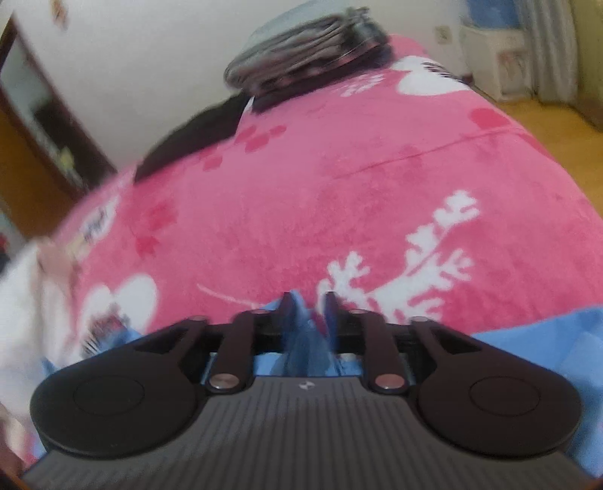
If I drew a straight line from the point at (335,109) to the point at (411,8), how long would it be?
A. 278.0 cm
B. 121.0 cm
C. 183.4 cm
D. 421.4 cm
B. 121.0 cm
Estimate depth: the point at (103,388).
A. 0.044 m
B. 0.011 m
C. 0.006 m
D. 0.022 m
A. 0.044 m
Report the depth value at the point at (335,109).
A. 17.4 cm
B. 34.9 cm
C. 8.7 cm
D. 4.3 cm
B. 34.9 cm
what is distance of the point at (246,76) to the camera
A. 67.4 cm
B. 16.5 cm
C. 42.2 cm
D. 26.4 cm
C. 42.2 cm
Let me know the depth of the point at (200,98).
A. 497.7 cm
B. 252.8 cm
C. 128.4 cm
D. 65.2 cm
C. 128.4 cm
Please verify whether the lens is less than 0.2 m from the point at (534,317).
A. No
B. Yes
B. Yes
